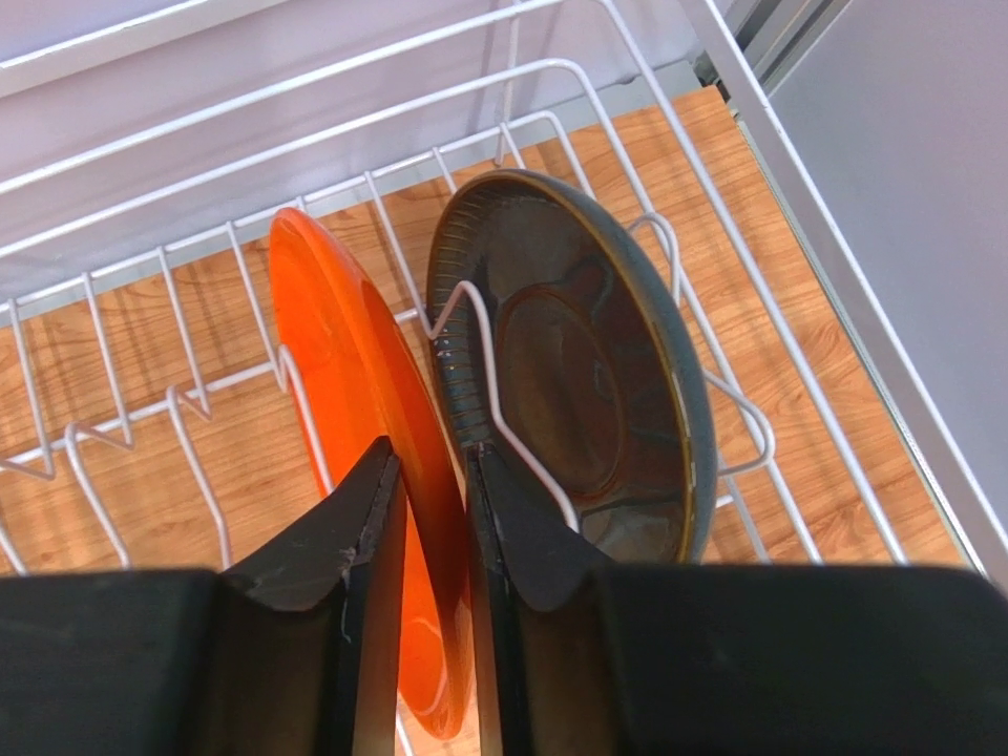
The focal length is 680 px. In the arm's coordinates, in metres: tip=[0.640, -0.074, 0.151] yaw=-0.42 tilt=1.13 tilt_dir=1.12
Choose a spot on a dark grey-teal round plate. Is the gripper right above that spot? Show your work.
Dark grey-teal round plate: pixel (606, 411)
Spot straight below the gripper: (433, 453)
Error right in the image ≈ 0.049 m
Error up in the image ≈ 0.015 m
Image right, in the arm's axes = (cos(yaw), sin(yaw)) = (cos(-0.42), sin(-0.42)) = (0.913, -0.408)
Image up, in the arm's axes = (-sin(yaw), cos(yaw)) = (0.408, 0.913)
Move = error right · image right + error up · image up = 0.049 · (0.913, -0.408) + 0.015 · (0.408, 0.913) = (0.051, -0.006) m
New position = tip + move = (0.640, -0.074) + (0.051, -0.006) = (0.691, -0.080) m
Length of the move = √(0.051² + (-0.006)²) = 0.051 m
Lined up (within 0.02 m)? 0.051 ≥ 0.02, so no
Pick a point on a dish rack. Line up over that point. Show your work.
Dish rack: pixel (232, 397)
Spot straight below the gripper: (433, 453)
Error right in the image ≈ -0.074 m
Error up in the image ≈ 0.039 m
Image right, in the arm's axes = (cos(yaw), sin(yaw)) = (cos(-0.42), sin(-0.42)) = (0.913, -0.408)
Image up, in the arm's axes = (-sin(yaw), cos(yaw)) = (0.408, 0.913)
Move = error right · image right + error up · image up = -0.074 · (0.913, -0.408) + 0.039 · (0.408, 0.913) = (-0.052, 0.066) m
New position = tip + move = (0.640, -0.074) + (-0.052, 0.066) = (0.588, -0.008) m
Length of the move = √((-0.052)² + 0.066²) = 0.084 m
Lined up before the move (within 0.02 m)? 0.084 ≥ 0.02, so no
